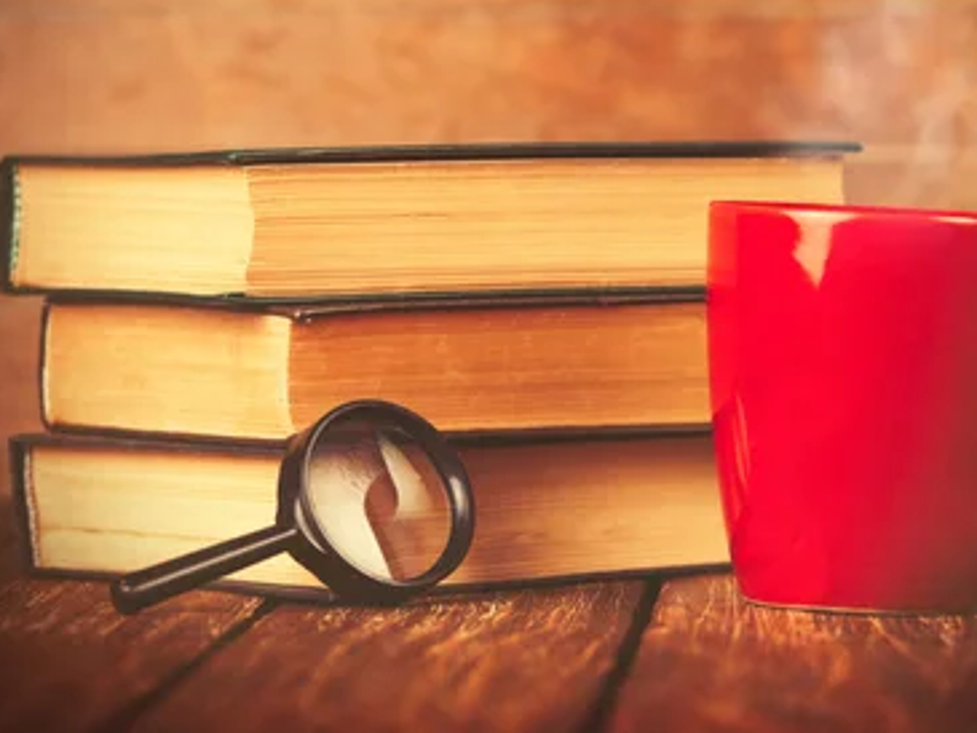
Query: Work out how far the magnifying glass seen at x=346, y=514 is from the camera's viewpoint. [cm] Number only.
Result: 60.2
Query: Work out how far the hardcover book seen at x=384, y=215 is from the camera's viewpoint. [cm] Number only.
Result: 61.9
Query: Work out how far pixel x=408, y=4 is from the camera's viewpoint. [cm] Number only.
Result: 75.4
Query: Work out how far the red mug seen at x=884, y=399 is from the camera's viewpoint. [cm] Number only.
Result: 57.1
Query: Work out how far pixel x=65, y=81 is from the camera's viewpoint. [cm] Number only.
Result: 75.8
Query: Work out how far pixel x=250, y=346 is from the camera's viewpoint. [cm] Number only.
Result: 61.0
